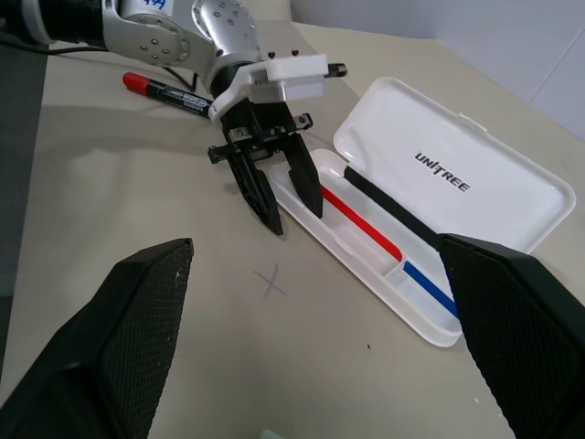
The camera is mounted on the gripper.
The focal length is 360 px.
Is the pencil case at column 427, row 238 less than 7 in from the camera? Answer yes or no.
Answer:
no
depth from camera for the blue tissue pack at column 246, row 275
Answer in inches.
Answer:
not found
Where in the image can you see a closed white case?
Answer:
no closed white case in view
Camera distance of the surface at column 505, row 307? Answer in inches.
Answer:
2.8
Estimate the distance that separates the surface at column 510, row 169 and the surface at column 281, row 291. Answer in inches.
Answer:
7.8
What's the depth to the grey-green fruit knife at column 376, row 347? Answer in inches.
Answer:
grey-green fruit knife not found
